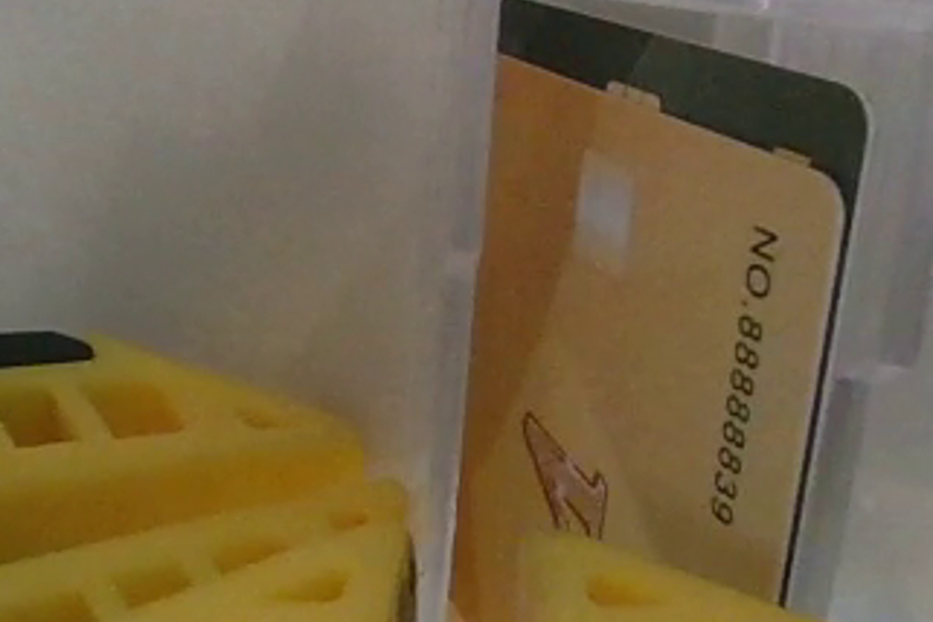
Operator: How far the fingers are from the tan credit card seen at (672,178)? In cm, please.
Robot: 3.9 centimetres
